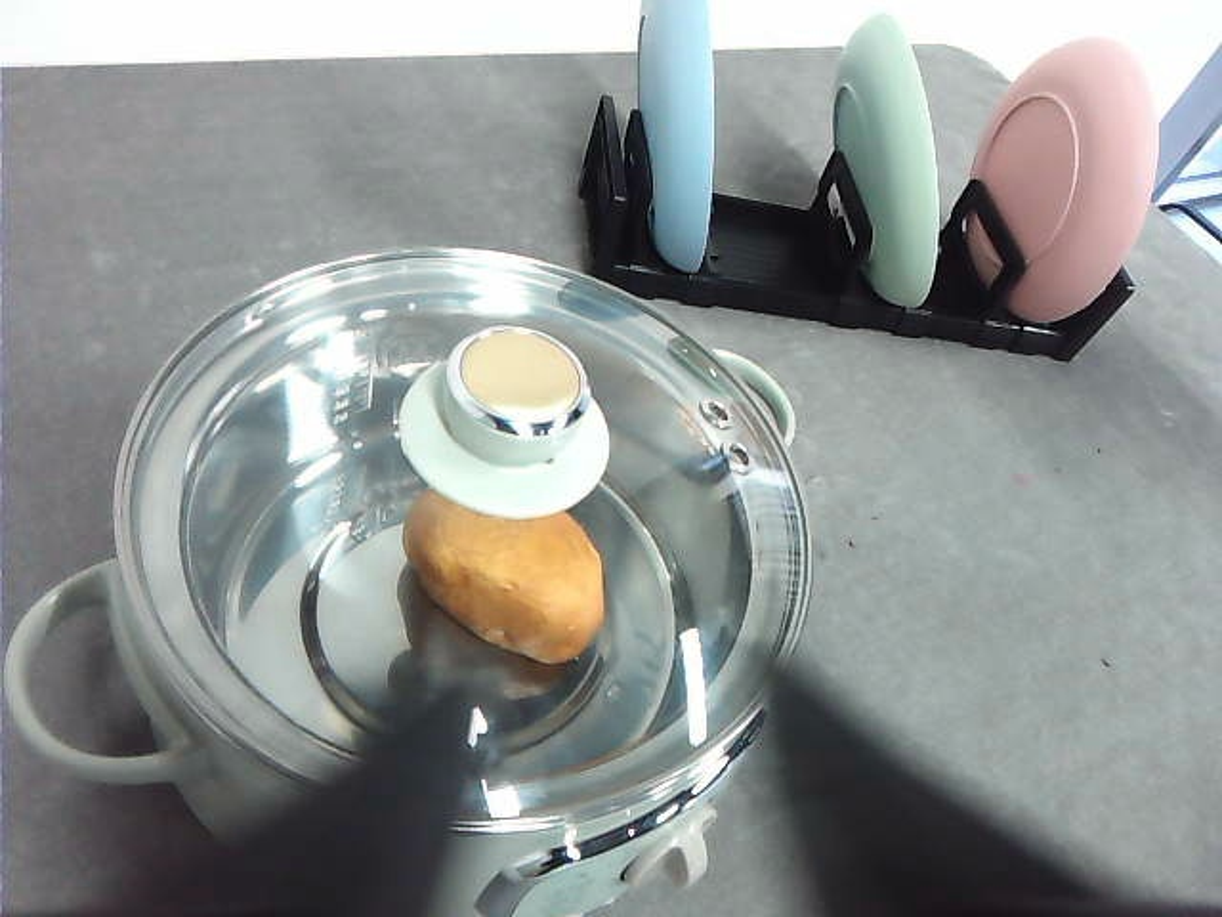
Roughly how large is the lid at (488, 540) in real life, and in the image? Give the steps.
Real size ≈ 23.8 cm
Edges: (129, 435), (796, 630)
Size in the image = sqrt((796 - 129)^2 + (630 - 435)^2) = 695 px
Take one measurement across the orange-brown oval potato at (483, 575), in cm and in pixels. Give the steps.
Real size ≈ 8.0 cm
Edges: (411, 564), (602, 595)
Size in the image = sqrt((602 - 411)^2 + (595 - 564)^2) = 193 px
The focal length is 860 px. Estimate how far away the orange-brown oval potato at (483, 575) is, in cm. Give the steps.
Distance = focal length * real size / size in the image = 860 * 8.0 / 193 = 35.6 cm
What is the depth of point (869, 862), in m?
0.073
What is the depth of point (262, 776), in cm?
24.3
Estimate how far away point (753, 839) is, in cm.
40.1
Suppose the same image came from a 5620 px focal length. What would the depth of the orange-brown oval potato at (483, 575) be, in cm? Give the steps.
Distance = focal length * real size / size in the image = 5620 * 8.0 / 193 = 233.0 cm
